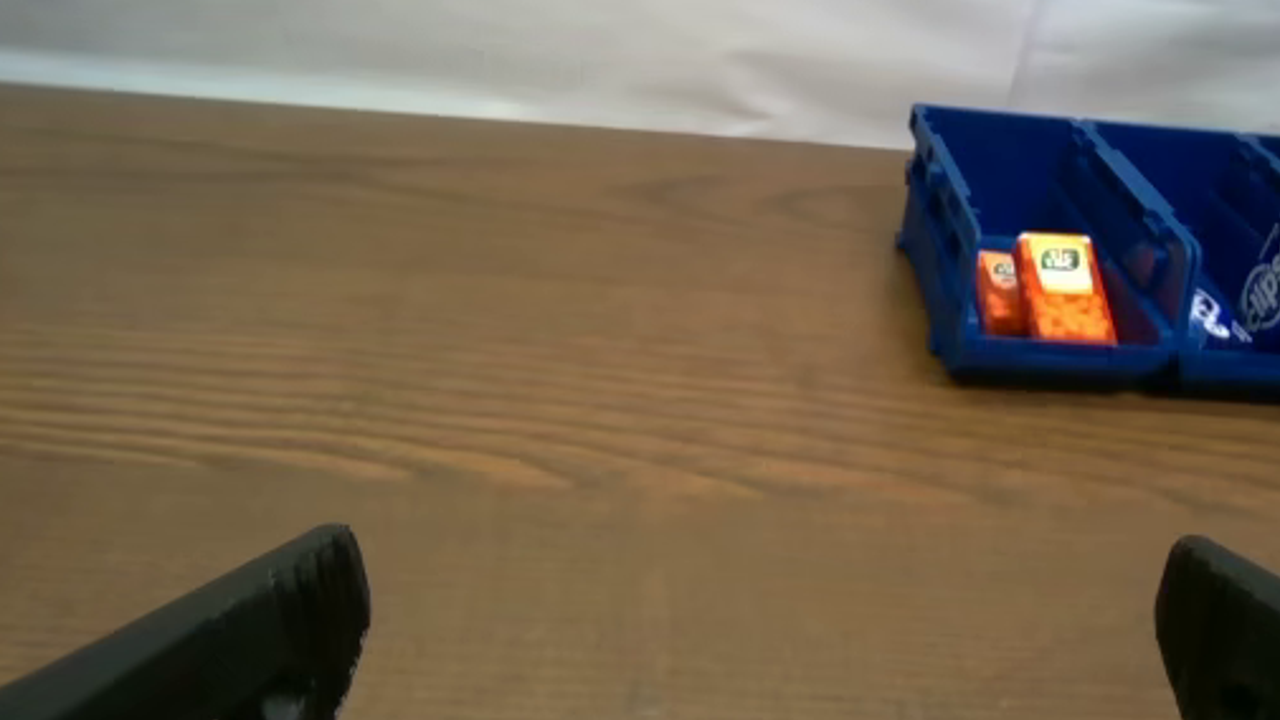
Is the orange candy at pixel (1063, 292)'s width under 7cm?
Yes.

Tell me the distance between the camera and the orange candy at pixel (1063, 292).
38.6cm.

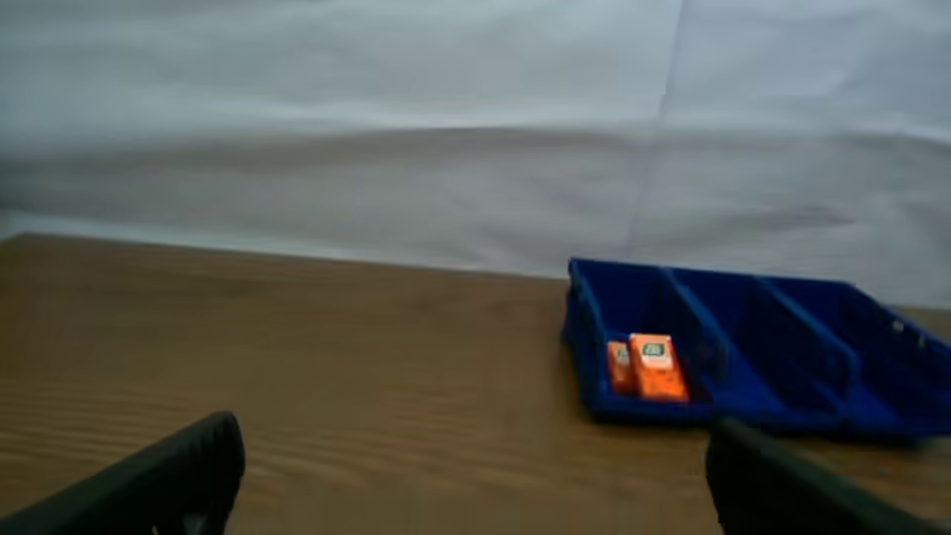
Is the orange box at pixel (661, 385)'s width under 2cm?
No.

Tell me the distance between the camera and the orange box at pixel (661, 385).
38.5cm.

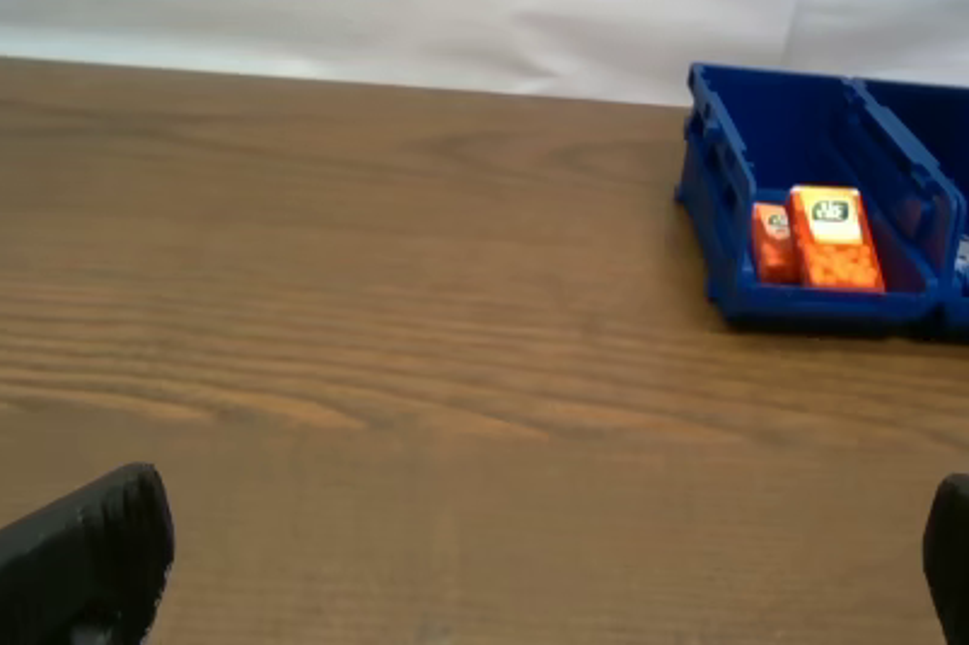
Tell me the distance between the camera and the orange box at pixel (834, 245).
38.5cm.

